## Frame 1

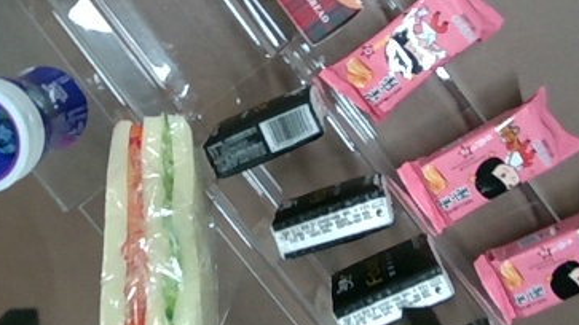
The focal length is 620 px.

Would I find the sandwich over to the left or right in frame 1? left
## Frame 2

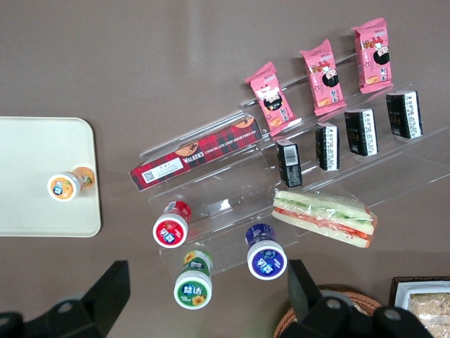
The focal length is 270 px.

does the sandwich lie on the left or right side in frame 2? right
